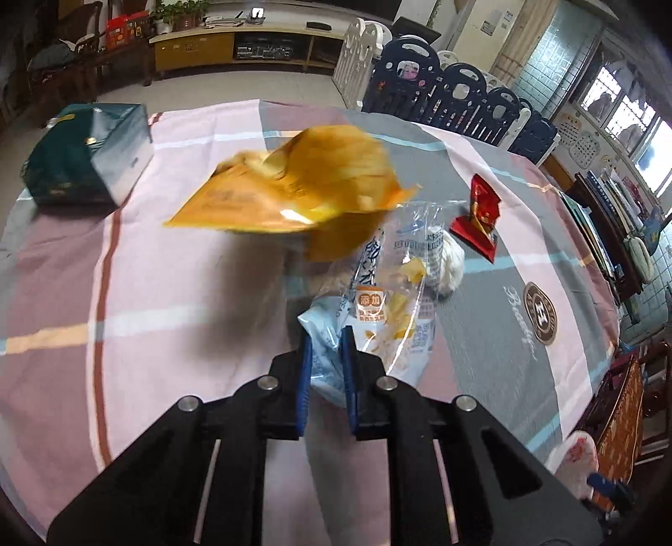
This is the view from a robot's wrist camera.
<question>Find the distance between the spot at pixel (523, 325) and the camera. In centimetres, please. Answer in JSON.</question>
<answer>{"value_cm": 21.3}</answer>
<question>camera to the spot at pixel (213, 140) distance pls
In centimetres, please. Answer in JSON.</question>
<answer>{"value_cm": 24.9}</answer>
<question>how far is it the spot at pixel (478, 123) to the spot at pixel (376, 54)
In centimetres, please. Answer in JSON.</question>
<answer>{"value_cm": 85.2}</answer>
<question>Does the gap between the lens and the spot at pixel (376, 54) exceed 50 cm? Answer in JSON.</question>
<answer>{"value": true}</answer>
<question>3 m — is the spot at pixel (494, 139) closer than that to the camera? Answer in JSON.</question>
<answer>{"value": true}</answer>
